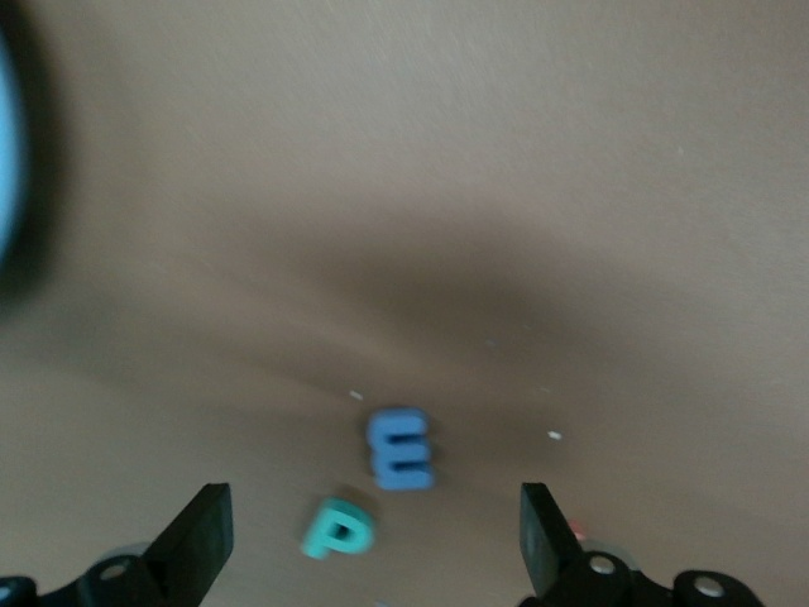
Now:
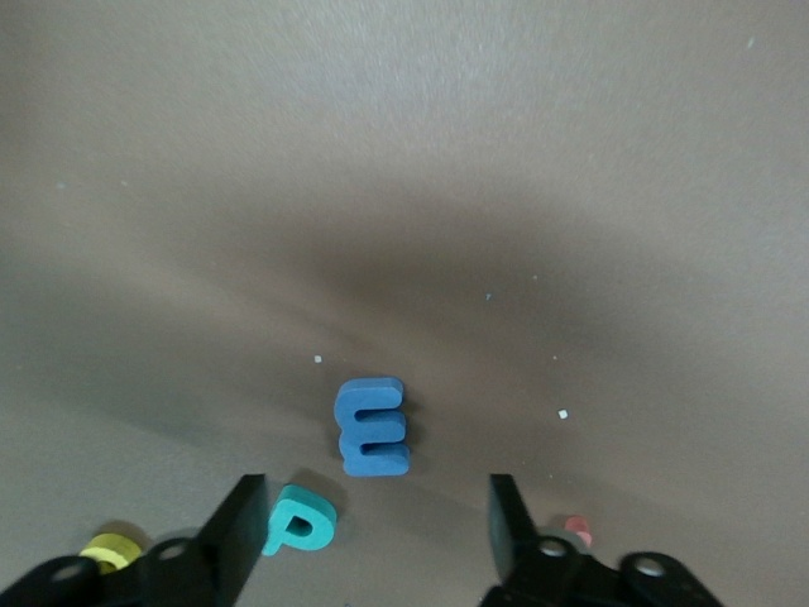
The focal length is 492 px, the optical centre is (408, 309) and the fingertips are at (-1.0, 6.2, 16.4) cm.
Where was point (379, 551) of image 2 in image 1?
[409, 554]
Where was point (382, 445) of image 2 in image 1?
[410, 464]
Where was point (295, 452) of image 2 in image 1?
[335, 470]
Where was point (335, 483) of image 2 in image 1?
[370, 496]
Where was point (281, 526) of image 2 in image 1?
[324, 532]
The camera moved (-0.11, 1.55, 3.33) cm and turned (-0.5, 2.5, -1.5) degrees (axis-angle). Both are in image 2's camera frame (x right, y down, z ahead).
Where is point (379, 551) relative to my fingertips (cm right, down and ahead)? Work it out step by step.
Same point in image 1: (409, 554)
Lens distortion: small
With the camera's turn undone = (409, 554) rotated by (0.5, -2.5, 1.5) degrees = (381, 549)
Parallax in x = 381 - 379 = 2 px, too small to triangulate
Depth ~ 20.3 cm
Right of the camera = (x - centre x) * depth / focal length = (379 - 408) * 20.3 / 492 = -1.2 cm
Down from the camera = (y - centre y) * depth / focal length = (551 - 309) * 20.3 / 492 = 10.0 cm
Offset = (right, down, depth) - fingertips = (-1.2, 10.0, 20.3) - (-1.0, 6.2, 16.4) = (-0.2, 3.8, 3.9) cm
Between the fingers? no
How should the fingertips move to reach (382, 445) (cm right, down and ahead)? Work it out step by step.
Same point in image 1: (410, 464)
Lens distortion: small, but the parallax is too slight for a reliable depth
Depth ~ 18.5 cm
Right of the camera = (x - centre x) * depth / focal length = (382 - 408) * 18.5 / 492 = -1.0 cm
Down from the camera = (y - centre y) * depth / focal length = (445 - 309) * 18.5 / 492 = 5.1 cm
Offset = (right, down, depth) - fingertips = (-1.0, 5.1, 18.5) - (-1.0, 6.2, 16.4) = (0.0, -1.1, 2.1) cm
Between the fingers? no
